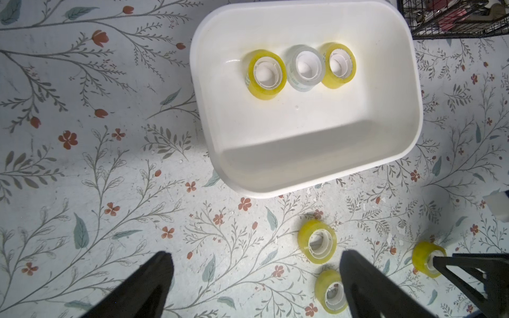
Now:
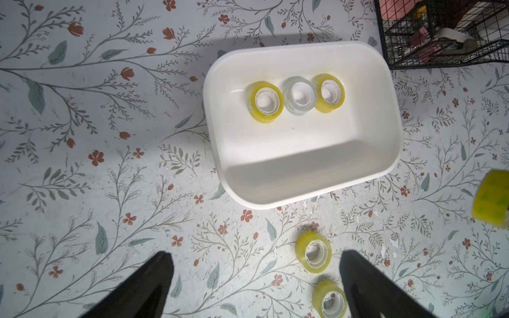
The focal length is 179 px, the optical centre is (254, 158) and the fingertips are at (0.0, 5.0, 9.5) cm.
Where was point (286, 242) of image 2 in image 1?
[288, 231]
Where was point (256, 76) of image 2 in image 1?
[254, 43]
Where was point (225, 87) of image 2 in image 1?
[218, 55]
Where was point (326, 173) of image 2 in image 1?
[333, 157]
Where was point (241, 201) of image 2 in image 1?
[238, 188]
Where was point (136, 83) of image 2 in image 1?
[112, 50]
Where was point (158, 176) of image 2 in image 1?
[143, 160]
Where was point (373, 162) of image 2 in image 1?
[387, 144]
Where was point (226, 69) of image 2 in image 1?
[219, 30]
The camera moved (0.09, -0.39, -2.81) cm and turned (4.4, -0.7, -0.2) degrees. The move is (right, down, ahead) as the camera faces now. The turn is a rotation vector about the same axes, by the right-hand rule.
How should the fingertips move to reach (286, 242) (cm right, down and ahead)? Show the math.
Match in image 1: (288, 231)
Lens distortion: small
With the camera's turn undone = (288, 231) rotated by (-4.4, 0.7, 0.2) degrees = (291, 248)
Parallax in y = 248 - 242 = 6 px, too small to triangulate
Depth ≈ 25.8 cm
Right of the camera ≈ 4.7 cm
Down from the camera ≈ 11.3 cm
From the fingertips = (right, down, depth) - fingertips = (4.7, 11.3, 25.8) - (0.0, 5.0, 9.5) = (4.7, 6.3, 16.3) cm
Would the fingertips close on that exact spot? no
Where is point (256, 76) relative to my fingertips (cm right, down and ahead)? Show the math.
Match in image 1: (254, 43)
Lens distortion: small
With the camera's turn undone = (254, 43) rotated by (-4.4, 0.7, 0.2) degrees = (257, 62)
Parallax in y = 62 - 76 = -14 px
Pixels from centre = 62 - 158 = -96 px
Depth = (focal length × move down - pixels from centre × move ahead) / parallax = (179 × (-0.39) - (-96) × (-2.81)) / (-14) = (-69.81 - 269.76) / (-14) = -339.57 / (-14) = 24.3 cm
Right of the camera ≈ 0.3 cm
Down from the camera ≈ -10.5 cm
From the fingertips = (right, down, depth) - fingertips = (0.3, -10.5, 24.3) - (0.0, 5.0, 9.5) = (0.3, -15.5, 14.8) cm
Would the fingertips close on that exact spot? no
